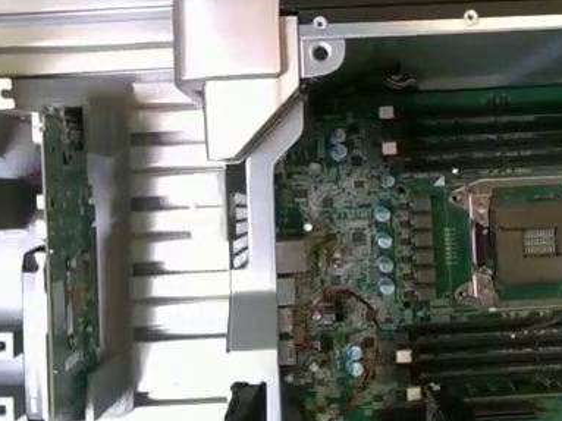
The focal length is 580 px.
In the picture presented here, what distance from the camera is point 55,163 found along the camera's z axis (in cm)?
28.5

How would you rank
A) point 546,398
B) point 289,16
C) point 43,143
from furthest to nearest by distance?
point 546,398
point 43,143
point 289,16

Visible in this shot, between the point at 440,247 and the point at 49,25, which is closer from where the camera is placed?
the point at 440,247

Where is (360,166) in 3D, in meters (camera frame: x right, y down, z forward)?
(0.046, -0.026, 0.335)

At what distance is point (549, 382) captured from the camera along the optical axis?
1.053 feet

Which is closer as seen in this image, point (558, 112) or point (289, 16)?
point (289, 16)

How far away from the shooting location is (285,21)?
0.187m

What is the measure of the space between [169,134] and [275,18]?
18.8 centimetres

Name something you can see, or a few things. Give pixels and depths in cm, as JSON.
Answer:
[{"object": "gpu", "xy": [65, 264], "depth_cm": 29.4}]

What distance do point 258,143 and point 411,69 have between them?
0.432 feet

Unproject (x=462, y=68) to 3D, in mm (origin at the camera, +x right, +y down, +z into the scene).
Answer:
(97, -76, 301)

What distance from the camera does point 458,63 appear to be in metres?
0.290

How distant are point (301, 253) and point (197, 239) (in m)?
0.080

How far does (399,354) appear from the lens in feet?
1.040

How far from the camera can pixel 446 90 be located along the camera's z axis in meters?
0.333

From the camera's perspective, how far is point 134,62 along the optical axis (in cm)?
36.0

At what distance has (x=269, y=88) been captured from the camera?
18.8 cm

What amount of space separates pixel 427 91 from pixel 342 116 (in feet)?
0.169
